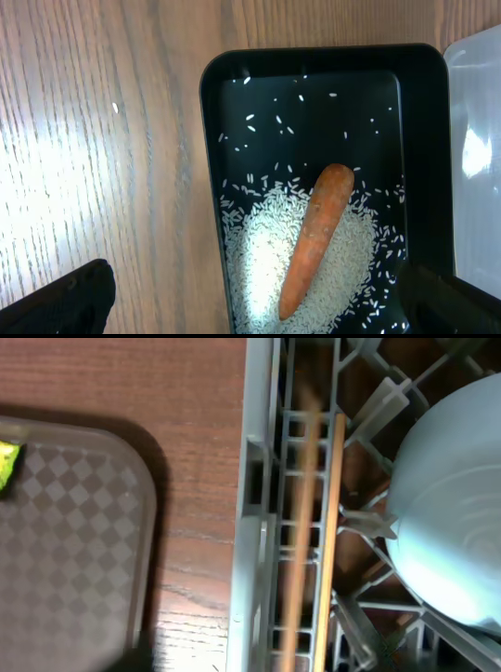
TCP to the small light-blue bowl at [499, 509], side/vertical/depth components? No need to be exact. I'd say 9 cm right, 3 cm up and 5 cm forward.
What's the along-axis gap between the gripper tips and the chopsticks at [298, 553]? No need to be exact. 12 cm ahead.
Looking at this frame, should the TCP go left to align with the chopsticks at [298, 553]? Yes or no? No.
